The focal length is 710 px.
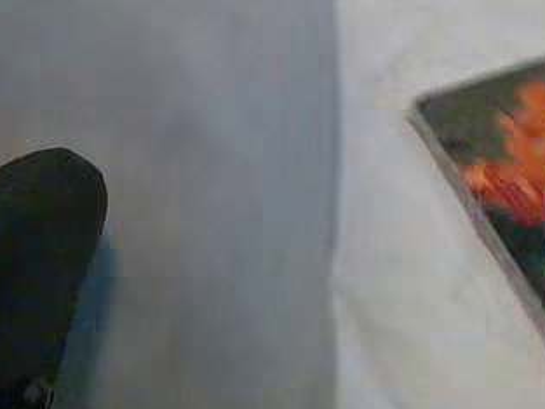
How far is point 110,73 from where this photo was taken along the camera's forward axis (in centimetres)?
13.7

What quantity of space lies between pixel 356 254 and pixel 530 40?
0.177m

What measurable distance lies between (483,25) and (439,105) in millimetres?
79

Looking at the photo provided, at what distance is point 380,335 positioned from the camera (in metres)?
0.277

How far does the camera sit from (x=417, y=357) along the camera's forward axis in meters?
0.270

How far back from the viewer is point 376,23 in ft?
1.327

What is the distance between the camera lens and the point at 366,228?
1.017 feet

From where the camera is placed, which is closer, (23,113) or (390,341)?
(23,113)

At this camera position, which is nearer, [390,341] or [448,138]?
[390,341]

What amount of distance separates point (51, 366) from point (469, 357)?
0.694 feet

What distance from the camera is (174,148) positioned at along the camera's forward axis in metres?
0.145

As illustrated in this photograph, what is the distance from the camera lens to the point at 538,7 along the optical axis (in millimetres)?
406

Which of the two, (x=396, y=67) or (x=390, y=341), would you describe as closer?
(x=390, y=341)

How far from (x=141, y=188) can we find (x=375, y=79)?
0.876 ft

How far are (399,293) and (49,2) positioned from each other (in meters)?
0.198

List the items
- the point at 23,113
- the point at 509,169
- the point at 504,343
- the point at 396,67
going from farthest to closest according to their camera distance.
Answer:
the point at 396,67 > the point at 509,169 > the point at 504,343 > the point at 23,113

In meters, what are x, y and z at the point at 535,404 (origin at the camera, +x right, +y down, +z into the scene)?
(0.093, 0.071, 0.256)

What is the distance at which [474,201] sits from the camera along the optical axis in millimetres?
309

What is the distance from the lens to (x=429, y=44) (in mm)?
388

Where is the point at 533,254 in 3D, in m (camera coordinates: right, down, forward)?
(0.107, 0.021, 0.291)

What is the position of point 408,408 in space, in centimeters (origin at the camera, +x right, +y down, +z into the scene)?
(4.8, 7.2, 25.9)

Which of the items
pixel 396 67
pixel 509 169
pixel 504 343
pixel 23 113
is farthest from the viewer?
pixel 396 67

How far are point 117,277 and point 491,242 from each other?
0.714 ft
